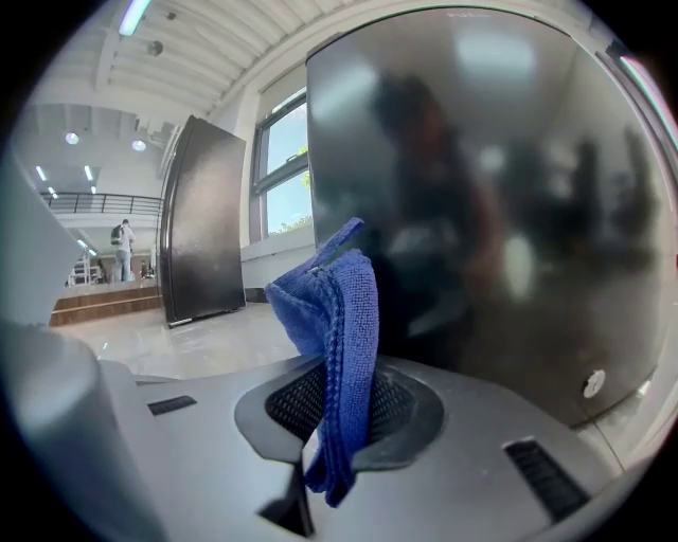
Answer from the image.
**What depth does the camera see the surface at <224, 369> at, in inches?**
9.9

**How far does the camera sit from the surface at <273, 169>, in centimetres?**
133.2

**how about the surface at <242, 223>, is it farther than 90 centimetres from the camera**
yes

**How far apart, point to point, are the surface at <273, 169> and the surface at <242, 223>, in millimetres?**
611

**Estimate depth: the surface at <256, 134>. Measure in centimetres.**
134.1

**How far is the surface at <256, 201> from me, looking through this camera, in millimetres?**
1446

